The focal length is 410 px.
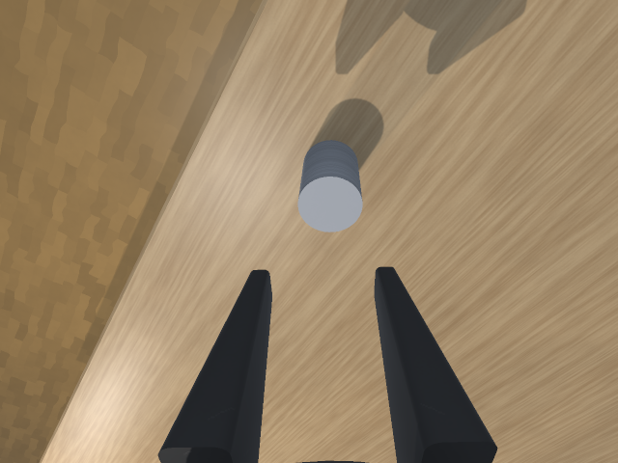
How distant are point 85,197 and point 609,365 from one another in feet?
3.62

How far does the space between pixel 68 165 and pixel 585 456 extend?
110.3 cm

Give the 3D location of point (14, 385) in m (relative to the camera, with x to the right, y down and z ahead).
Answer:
(-1.083, 0.565, 1.525)

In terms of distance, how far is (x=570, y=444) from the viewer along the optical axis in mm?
339

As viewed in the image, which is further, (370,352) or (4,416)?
(4,416)

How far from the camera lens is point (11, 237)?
113.2 centimetres

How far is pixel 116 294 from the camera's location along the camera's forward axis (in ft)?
4.06

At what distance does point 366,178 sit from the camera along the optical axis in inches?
8.21

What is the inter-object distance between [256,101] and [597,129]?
159 mm

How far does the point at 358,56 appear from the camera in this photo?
176mm

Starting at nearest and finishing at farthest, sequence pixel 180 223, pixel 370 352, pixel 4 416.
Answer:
pixel 180 223 → pixel 370 352 → pixel 4 416

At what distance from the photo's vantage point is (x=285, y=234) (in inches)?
9.10

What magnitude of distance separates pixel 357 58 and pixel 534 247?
0.14 metres

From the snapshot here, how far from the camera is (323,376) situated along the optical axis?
0.992 ft

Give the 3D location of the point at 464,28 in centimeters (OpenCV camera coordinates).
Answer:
(6.4, -8.4, 16.7)

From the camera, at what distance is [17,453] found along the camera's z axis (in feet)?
5.97
